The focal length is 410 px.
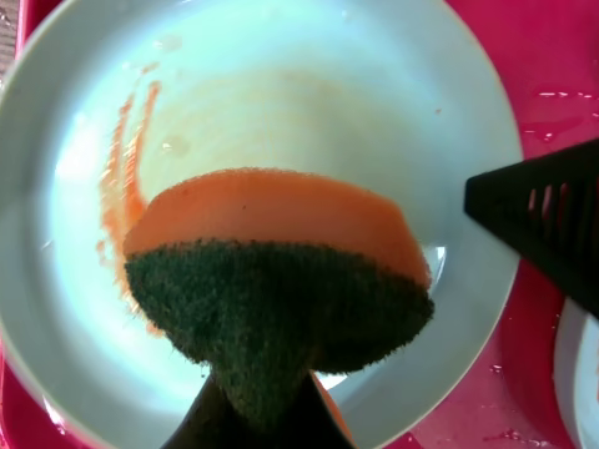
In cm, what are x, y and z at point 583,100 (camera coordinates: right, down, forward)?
(11.9, -5.2, 18.1)

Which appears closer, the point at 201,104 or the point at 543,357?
the point at 201,104

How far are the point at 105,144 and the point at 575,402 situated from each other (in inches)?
9.30

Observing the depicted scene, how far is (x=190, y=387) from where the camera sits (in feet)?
0.51

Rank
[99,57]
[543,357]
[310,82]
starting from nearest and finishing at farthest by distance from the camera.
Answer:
[99,57] → [310,82] → [543,357]

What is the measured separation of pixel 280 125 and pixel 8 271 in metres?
0.11

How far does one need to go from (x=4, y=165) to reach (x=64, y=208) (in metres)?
0.02

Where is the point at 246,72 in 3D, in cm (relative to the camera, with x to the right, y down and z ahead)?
(-1.9, -5.5, 14.6)

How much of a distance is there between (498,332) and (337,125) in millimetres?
119

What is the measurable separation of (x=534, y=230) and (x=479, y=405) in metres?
0.10

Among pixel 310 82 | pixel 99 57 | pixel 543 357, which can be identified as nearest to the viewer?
pixel 99 57

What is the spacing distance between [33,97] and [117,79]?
0.03 m

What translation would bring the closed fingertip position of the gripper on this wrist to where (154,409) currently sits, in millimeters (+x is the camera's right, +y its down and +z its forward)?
(-46, 37, 55)

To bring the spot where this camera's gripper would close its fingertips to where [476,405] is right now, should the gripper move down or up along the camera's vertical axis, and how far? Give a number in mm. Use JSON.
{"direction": "down", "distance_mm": 50}

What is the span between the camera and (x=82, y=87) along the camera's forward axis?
131 mm

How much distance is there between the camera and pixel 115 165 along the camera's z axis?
0.460ft

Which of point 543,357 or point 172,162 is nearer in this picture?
point 172,162

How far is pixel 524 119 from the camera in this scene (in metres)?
0.18

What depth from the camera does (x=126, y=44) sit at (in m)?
0.13

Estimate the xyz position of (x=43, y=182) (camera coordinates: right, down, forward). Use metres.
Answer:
(-0.091, -0.015, 0.135)

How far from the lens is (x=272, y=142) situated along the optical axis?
152mm

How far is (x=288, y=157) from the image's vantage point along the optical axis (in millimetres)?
154

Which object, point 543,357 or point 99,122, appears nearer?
point 99,122

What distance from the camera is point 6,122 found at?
123 millimetres

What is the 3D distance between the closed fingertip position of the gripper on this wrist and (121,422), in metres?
0.08

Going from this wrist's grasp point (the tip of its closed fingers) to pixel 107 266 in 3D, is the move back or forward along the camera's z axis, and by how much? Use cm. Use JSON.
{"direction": "forward", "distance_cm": 5.0}

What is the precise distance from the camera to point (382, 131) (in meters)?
0.16
